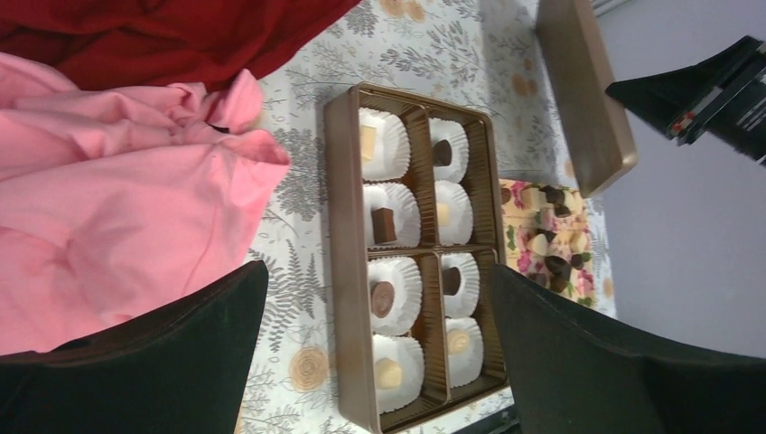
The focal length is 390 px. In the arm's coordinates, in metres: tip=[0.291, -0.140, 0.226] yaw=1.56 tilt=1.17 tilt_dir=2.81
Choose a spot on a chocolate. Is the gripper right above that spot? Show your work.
Chocolate: pixel (381, 297)
Going straight down, the gripper lands at: (223, 282)
Error right in the image ≈ 0.150 m
Error up in the image ≈ -0.011 m
Image right, in the arm's axes = (cos(yaw), sin(yaw)) = (cos(1.56), sin(1.56)) = (0.011, 1.000)
Image up, in the arm's axes = (-sin(yaw), cos(yaw)) = (-1.000, 0.011)
Move = error right × image right + error up × image up = 0.150 × (0.011, 1.000) + (-0.011) × (-1.000, 0.011) = (0.013, 0.150) m
Target = tip + move = (0.291, -0.140) + (0.013, 0.150) = (0.304, 0.010) m
Distance to move = √(0.013² + 0.150²) = 0.151 m
Lined up (within 0.02 m)? 0.151 ≥ 0.02, so no
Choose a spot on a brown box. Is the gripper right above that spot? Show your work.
Brown box: pixel (410, 106)
Going straight down, the gripper lands at: (223, 282)
Error right in the image ≈ 0.164 m
Error up in the image ≈ 0.189 m
Image right, in the arm's axes = (cos(yaw), sin(yaw)) = (cos(1.56), sin(1.56)) = (0.011, 1.000)
Image up, in the arm's axes = (-sin(yaw), cos(yaw)) = (-1.000, 0.011)
Move = error right × image right + error up × image up = 0.164 × (0.011, 1.000) + 0.189 × (-1.000, 0.011) = (-0.187, 0.166) m
Target = tip + move = (0.291, -0.140) + (-0.187, 0.166) = (0.104, 0.026) m
Distance to move = √((-0.187)² + 0.166²) = 0.250 m
Lined up (within 0.02 m)? 0.250 ≥ 0.02, so no
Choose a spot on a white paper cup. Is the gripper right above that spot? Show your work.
White paper cup: pixel (387, 167)
Going straight down, the gripper lands at: (223, 282)
Error right in the image ≈ 0.153 m
Error up in the image ≈ 0.125 m
Image right, in the arm's axes = (cos(yaw), sin(yaw)) = (cos(1.56), sin(1.56)) = (0.011, 1.000)
Image up, in the arm's axes = (-sin(yaw), cos(yaw)) = (-1.000, 0.011)
Move = error right × image right + error up × image up = 0.153 × (0.011, 1.000) + 0.125 × (-1.000, 0.011) = (-0.123, 0.154) m
Target = tip + move = (0.291, -0.140) + (-0.123, 0.154) = (0.168, 0.014) m
Distance to move = √((-0.123)² + 0.154²) = 0.197 m
Lined up (within 0.02 m)? 0.197 ≥ 0.02, so no
